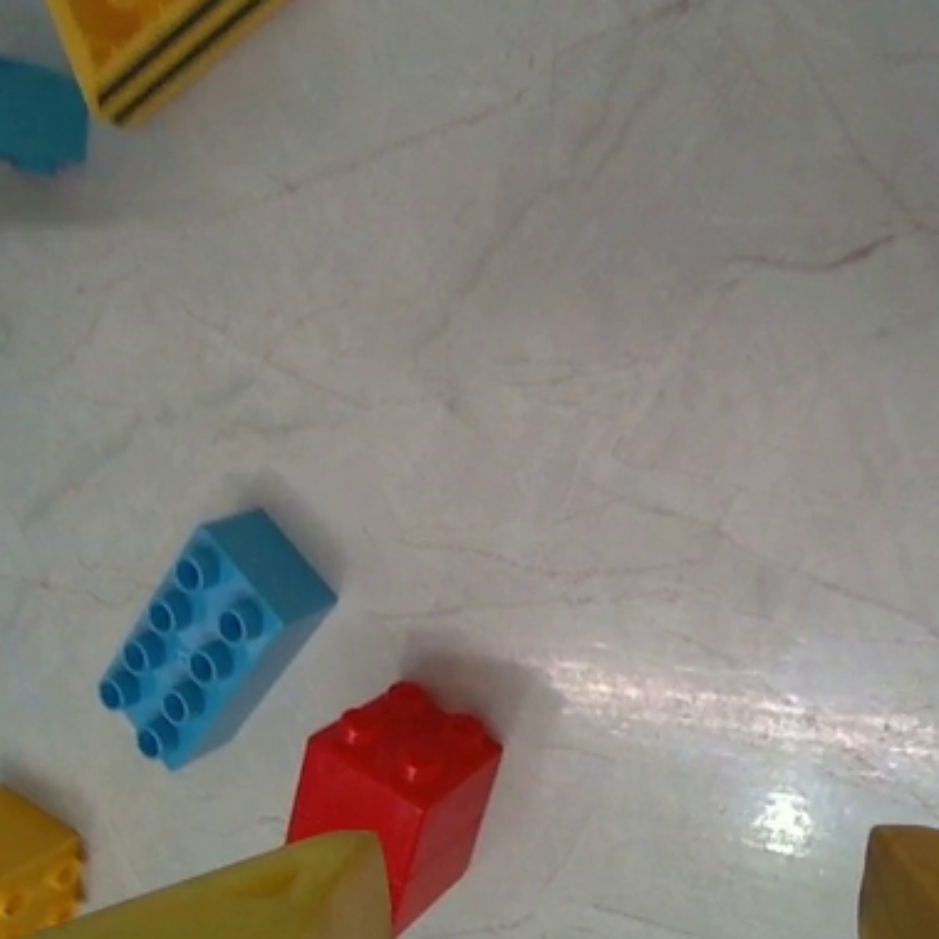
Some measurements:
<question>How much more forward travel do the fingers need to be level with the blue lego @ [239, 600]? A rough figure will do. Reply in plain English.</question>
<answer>Only counting the approach direction, the blue lego @ [239, 600] is forward of the fingertip plane by 0.12 metres.</answer>
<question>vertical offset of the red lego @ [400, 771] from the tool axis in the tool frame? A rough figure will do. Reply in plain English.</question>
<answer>The gripper's vertical error to the red lego @ [400, 771], expressed in its own frame, is 0.06 metres down.</answer>
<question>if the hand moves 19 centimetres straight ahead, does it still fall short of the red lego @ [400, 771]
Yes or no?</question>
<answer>no</answer>
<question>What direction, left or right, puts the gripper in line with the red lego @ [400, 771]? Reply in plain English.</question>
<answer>Relative to the gripper, the red lego @ [400, 771] is on the left.</answer>
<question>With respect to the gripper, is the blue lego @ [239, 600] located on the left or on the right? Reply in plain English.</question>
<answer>In this image, the blue lego @ [239, 600] sits on the gripper's left.</answer>
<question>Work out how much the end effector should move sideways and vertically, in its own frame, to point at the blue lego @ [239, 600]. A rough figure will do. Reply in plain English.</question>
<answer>The alignment correction needed for the blue lego @ [239, 600] in the gripper frame is 0.09 metres to the left and 0.04 metres down.</answer>
